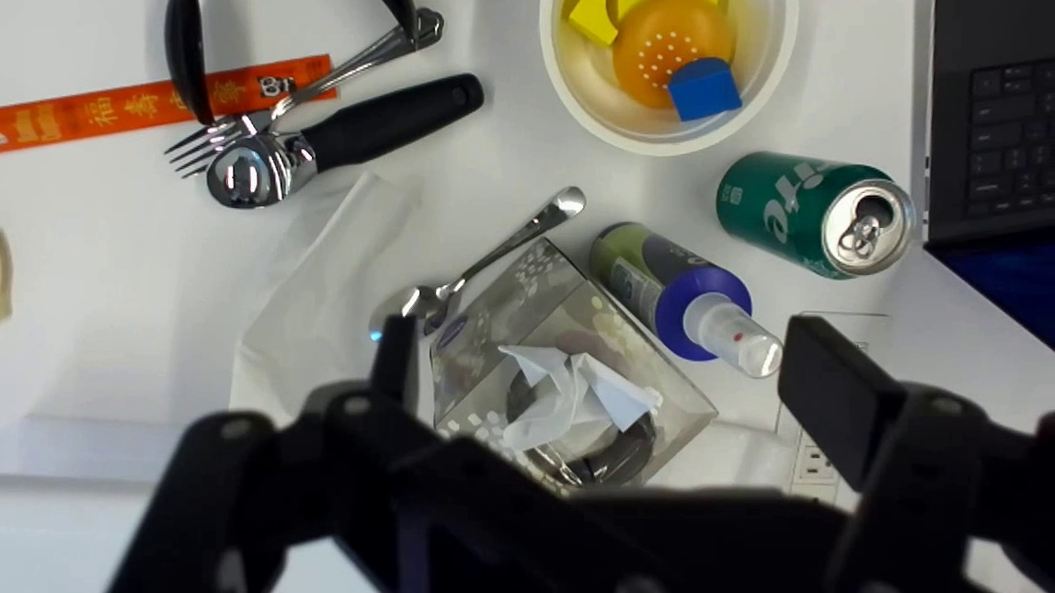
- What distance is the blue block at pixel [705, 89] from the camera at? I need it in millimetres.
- That's 404 mm.
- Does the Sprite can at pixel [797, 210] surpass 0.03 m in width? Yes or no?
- yes
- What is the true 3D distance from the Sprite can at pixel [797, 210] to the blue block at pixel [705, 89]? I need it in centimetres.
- approx 9.0 cm
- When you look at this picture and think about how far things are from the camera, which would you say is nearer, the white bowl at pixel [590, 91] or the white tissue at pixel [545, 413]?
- The white tissue is closer to the camera.
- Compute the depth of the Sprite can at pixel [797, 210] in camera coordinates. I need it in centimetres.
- 37.8 cm.
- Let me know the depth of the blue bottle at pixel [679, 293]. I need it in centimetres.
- Close to 35.0 cm.
